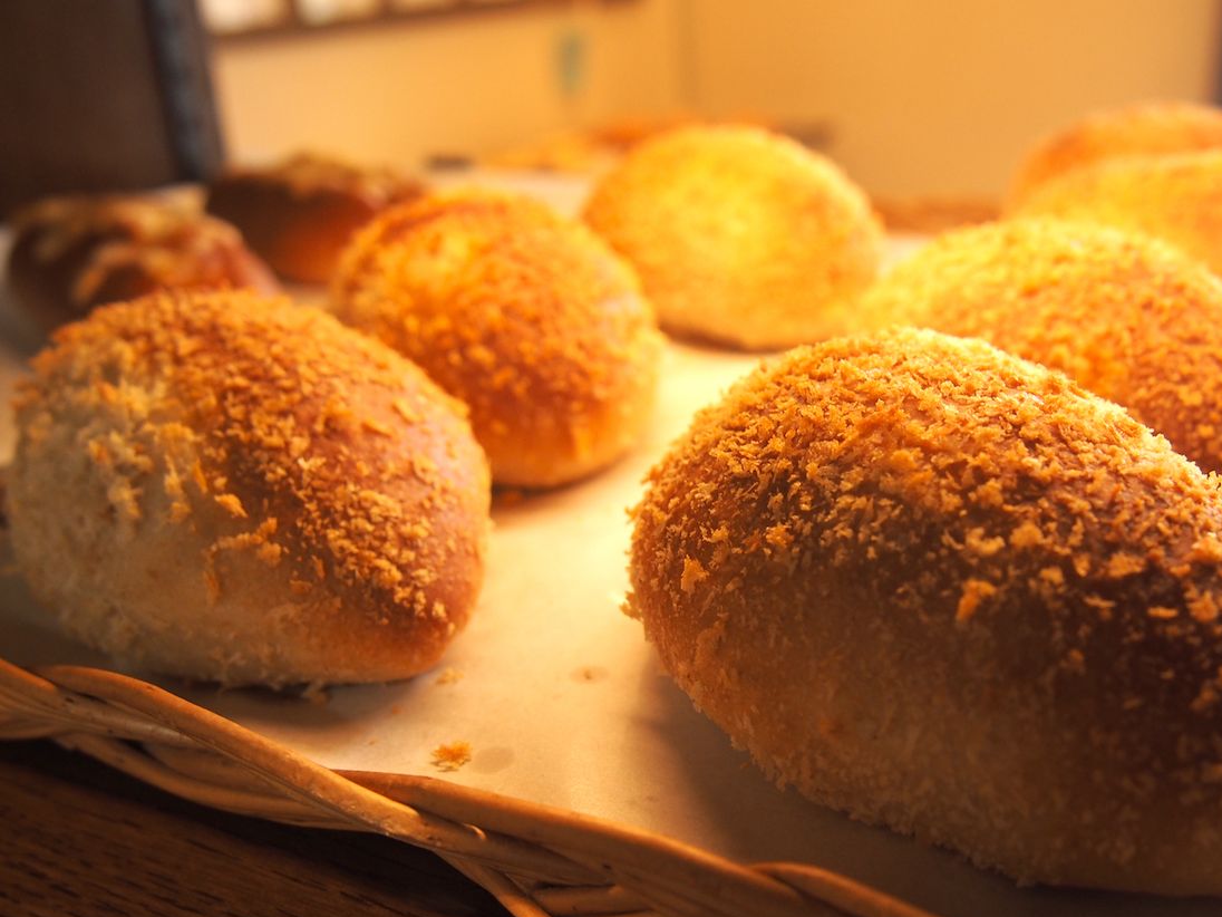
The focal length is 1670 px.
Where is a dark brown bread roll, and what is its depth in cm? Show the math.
Pixel: (307, 208)
Edge pixels: (210, 213), (424, 190)
Size in pixels = √((424 - 210)² + (213 - 190)²) = 215 px
True size ≈ 7.2 cm
Depth = focal length × true size / size in pixels = 1670 × 7.2 / 215 = 55.9 cm
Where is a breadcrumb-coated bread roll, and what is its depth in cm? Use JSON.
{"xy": [1007, 621], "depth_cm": 25.7}
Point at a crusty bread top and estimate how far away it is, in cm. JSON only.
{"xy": [1166, 365], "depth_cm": 33.1}
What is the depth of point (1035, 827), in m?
0.257
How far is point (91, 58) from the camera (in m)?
0.596
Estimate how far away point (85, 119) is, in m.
0.604
